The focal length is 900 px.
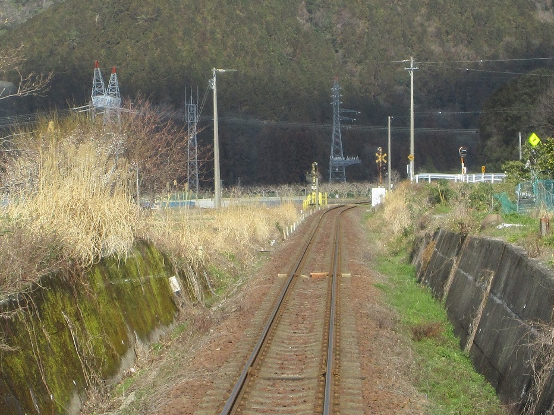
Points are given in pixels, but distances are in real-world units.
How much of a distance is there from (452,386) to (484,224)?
8.78 m

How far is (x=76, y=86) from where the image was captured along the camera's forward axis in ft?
243

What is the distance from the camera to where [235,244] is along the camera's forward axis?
27.5 m

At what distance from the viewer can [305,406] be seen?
1013 centimetres

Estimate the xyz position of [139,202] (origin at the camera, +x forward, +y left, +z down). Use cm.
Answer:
(2010, 310, -12)

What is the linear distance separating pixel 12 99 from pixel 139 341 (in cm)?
6081

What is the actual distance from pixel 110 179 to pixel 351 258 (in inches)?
498

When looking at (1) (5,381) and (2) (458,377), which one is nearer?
(1) (5,381)

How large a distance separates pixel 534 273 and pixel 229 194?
41.4 meters

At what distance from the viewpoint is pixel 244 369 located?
11.7 metres

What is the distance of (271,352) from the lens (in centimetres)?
1326

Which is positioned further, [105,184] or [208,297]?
[208,297]

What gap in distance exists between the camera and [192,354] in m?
13.5

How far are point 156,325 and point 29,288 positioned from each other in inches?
217

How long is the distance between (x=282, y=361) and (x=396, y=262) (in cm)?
1525

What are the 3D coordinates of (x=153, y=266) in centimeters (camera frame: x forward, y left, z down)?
(1638, 227, 109)

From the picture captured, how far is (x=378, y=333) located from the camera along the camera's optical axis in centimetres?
1474

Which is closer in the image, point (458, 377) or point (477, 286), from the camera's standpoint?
point (458, 377)

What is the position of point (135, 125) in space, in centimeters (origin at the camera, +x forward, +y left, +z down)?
(2453, 388, -225)

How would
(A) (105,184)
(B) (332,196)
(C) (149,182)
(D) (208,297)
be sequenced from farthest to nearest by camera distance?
(B) (332,196), (C) (149,182), (D) (208,297), (A) (105,184)

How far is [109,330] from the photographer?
12722 millimetres

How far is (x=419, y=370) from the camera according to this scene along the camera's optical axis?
41.0 feet

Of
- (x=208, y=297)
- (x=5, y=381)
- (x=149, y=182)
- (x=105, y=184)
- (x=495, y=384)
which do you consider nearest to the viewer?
(x=5, y=381)
